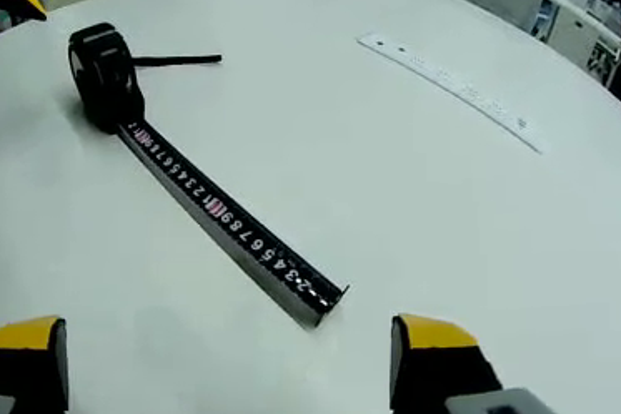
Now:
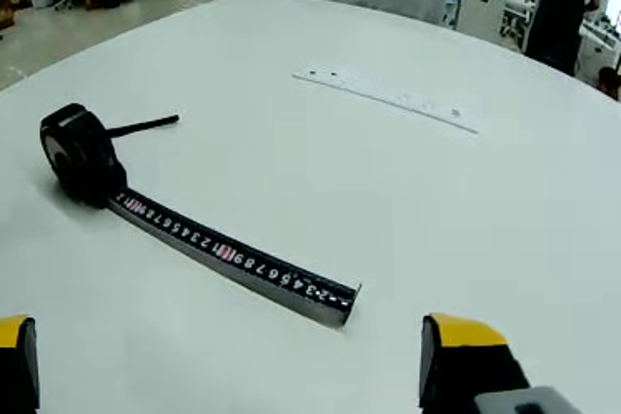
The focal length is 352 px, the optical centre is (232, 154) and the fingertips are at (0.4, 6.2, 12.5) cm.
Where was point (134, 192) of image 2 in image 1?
[146, 123]
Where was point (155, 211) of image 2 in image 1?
[160, 147]
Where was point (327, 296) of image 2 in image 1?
[308, 287]
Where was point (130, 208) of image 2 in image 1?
[137, 139]
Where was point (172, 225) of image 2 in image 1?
[172, 165]
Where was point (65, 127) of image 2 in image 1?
[88, 44]
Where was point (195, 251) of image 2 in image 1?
[185, 199]
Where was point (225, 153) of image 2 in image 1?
[257, 104]
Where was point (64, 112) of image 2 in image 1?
[93, 29]
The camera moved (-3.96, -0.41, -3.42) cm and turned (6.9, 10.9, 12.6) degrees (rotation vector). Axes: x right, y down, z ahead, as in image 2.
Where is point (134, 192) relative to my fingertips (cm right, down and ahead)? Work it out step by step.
Same point in image 1: (146, 123)
Lens distortion: small
Without the rotation = (146, 123) rotated by (-6.9, -10.9, -12.6) degrees = (71, 193)
Shift in x = 71 - 134 = -63 px
Pixels from centre = 71 - 232 = -161 px
Depth = (focal length * move right - pixels from centre * move ahead) / shift = (352 * (-3.96) - (-161) * (-3.42)) / (-63) = (-1393.92 - 550.62) / (-63) = -1944.54 / (-63) = 30.9 cm
Right of the camera ≈ -8.9 cm
Down from the camera ≈ 3.4 cm
Offset = (right, down, depth) - fingertips = (-8.9, 3.4, 30.9) - (0.4, 6.2, 12.5) = (-9.3, -2.8, 18.4) cm
If I closed now, would that point be between the fingertips? no
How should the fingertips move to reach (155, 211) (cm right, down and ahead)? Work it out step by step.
Same point in image 1: (160, 147)
Lens distortion: small
Without the rotation = (160, 147) rotated by (-6.9, -10.9, -12.6) degrees = (91, 215)
Shift in x = 91 - 155 = -64 px
Pixels from centre = 91 - 232 = -141 px
Depth = (focal length * move right - pixels from centre * move ahead) / shift = (352 * (-3.96) - (-141) * (-3.42)) / (-64) = (-1393.92 - 482.22) / (-64) = -1876.14 / (-64) = 29.3 cm
Right of the camera ≈ -6.5 cm
Down from the camera ≈ 4.9 cm
Offset = (right, down, depth) - fingertips = (-6.5, 4.9, 29.3) - (0.4, 6.2, 12.5) = (-6.9, -1.3, 16.8) cm
If I closed now, would that point be between the fingertips? no
